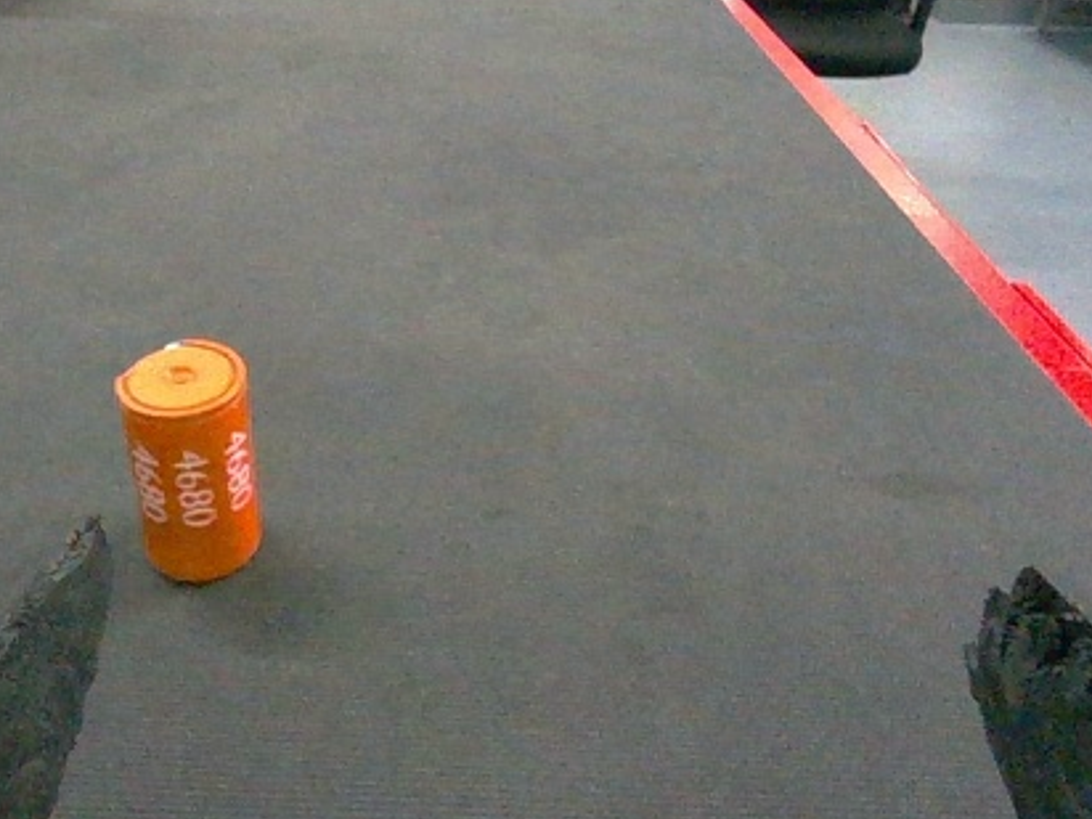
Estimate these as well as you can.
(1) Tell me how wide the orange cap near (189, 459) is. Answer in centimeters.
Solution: 4.2
